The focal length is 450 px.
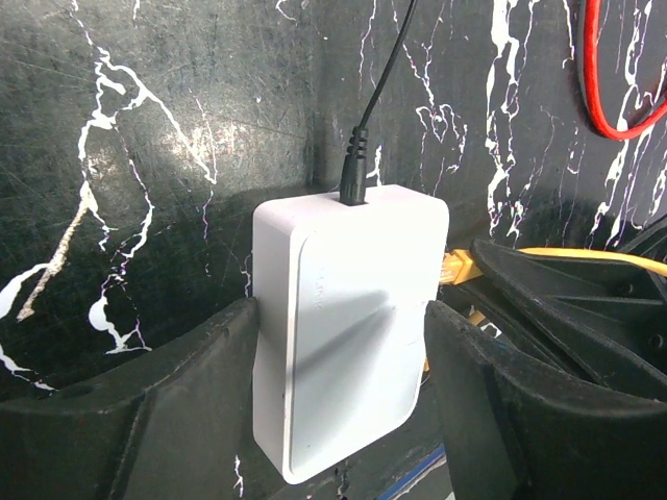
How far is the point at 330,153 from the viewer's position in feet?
0.493

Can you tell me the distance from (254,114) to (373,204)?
4.6 centimetres

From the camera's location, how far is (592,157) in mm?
274

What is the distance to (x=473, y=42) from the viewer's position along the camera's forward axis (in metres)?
0.173

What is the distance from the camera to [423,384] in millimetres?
246

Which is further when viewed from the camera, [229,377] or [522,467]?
[229,377]

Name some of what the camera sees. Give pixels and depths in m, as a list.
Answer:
- black power lead (355, 167): 0.138 m
- switch (349, 323): 0.149 m

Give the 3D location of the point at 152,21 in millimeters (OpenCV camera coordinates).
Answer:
(-42, -53, 105)

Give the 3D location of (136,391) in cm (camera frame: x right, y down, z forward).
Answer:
(-3.2, 2.3, 7.4)

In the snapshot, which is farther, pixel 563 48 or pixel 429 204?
pixel 563 48

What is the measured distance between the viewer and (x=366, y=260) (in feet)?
0.468

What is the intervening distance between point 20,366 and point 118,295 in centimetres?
2.8

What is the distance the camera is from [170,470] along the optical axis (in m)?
0.078

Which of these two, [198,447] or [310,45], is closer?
[198,447]

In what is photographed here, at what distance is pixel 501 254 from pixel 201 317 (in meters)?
0.127

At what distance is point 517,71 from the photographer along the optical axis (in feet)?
0.644

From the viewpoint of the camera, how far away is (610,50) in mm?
241

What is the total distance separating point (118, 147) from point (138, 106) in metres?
0.011
